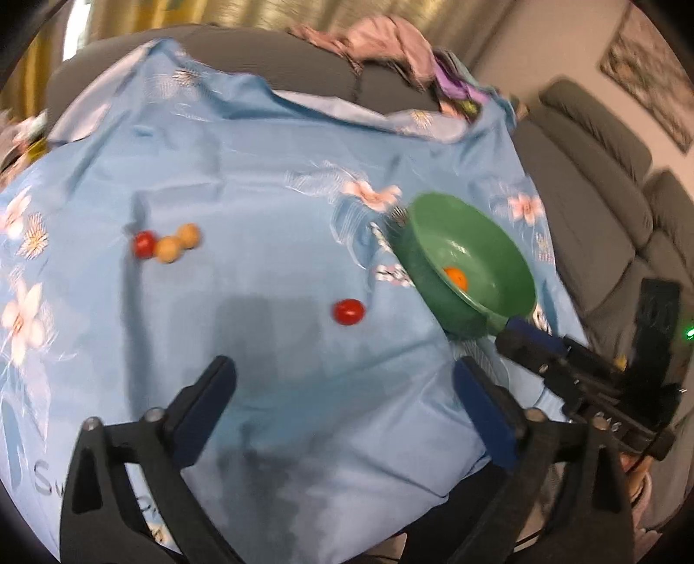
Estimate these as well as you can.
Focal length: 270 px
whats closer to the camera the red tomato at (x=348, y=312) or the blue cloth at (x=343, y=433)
The blue cloth.
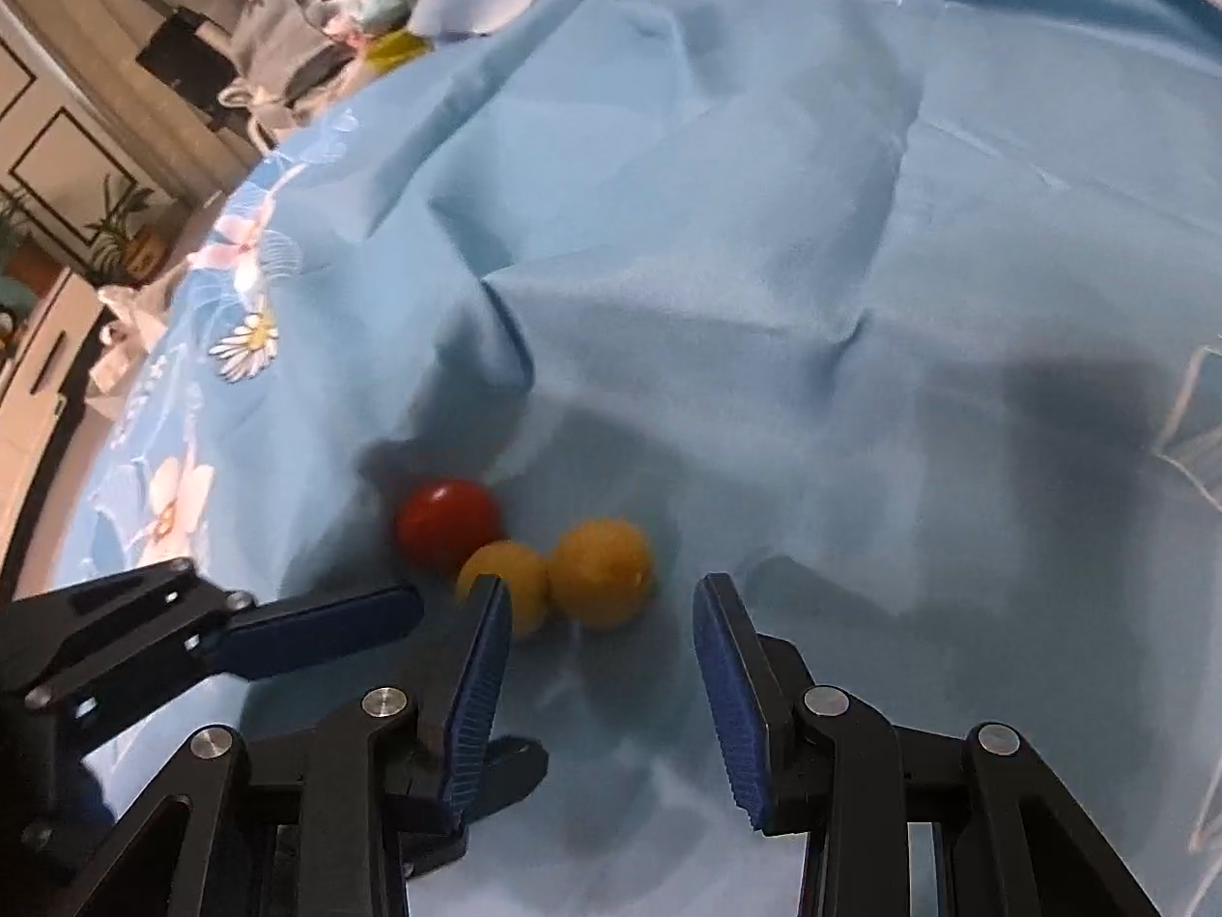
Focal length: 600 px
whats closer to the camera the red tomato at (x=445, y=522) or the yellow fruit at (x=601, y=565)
The yellow fruit.
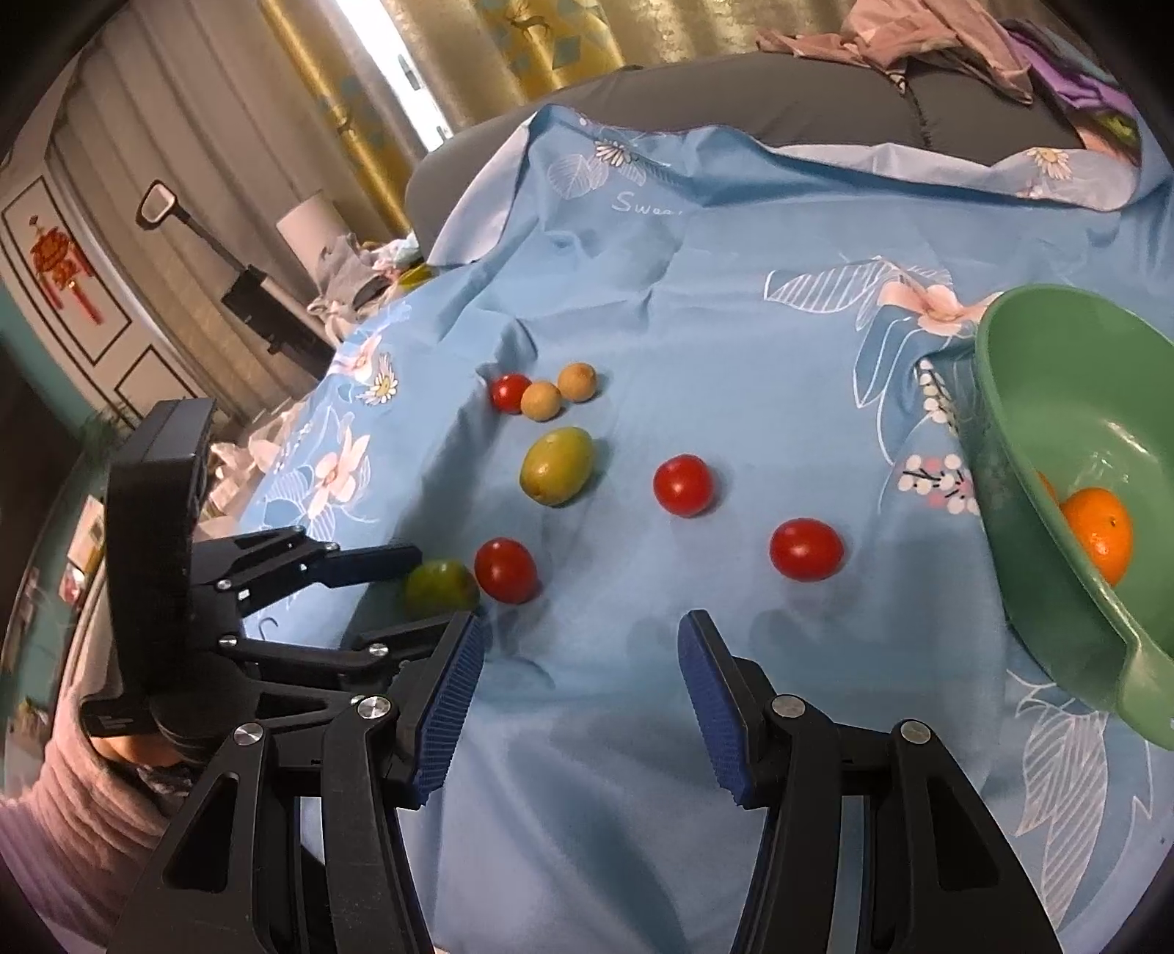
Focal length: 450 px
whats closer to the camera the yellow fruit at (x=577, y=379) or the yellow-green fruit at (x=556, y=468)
The yellow-green fruit.
